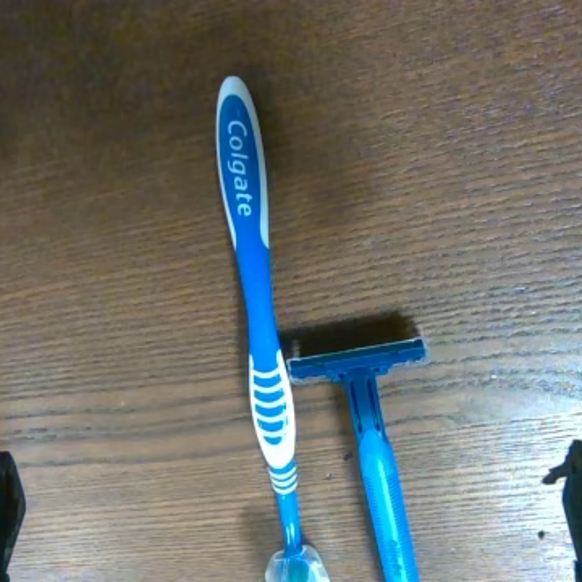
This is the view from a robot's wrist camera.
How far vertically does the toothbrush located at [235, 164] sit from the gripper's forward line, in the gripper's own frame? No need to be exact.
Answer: 42 mm up.
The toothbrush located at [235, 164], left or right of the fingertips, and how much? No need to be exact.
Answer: 11 mm to the left.
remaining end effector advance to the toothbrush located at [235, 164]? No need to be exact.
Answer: About 75 mm.
